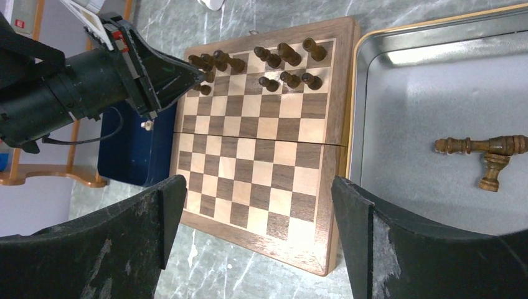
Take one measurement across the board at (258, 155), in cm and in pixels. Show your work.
True size: about 28.3 cm
Opposite edges: (249, 248), (271, 32)
Apparent size = sqrt((271 - 249)^2 + (248 - 32)^2) = 217 px
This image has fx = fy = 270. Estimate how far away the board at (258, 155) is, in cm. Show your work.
Distance = focal length * true size / apparent size = 270 * 28.3 / 217 = 35.2 cm
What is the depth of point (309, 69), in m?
0.319
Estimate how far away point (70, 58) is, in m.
0.258
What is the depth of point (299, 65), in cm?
32.7
